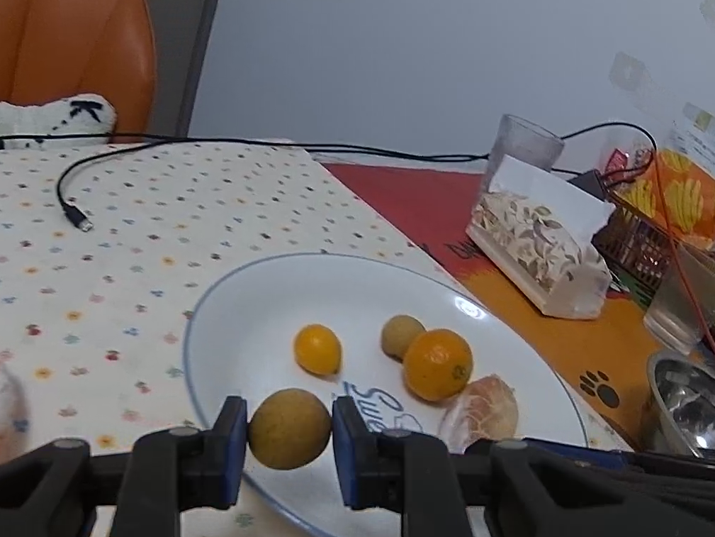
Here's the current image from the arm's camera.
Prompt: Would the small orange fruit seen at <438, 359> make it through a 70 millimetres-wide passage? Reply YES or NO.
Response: YES

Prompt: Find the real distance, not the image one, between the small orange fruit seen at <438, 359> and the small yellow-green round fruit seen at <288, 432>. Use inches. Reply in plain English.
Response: Straight-line distance, the small orange fruit seen at <438, 359> to the small yellow-green round fruit seen at <288, 432>: 5.9 inches.

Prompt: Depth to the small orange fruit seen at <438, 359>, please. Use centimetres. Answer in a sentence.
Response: The distance between the lens and the small orange fruit seen at <438, 359> is 26.6 centimetres.

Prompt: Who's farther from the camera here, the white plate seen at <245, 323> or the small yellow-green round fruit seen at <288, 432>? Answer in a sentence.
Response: Of the pair the white plate seen at <245, 323> and the small yellow-green round fruit seen at <288, 432>, the one farther out is the white plate.

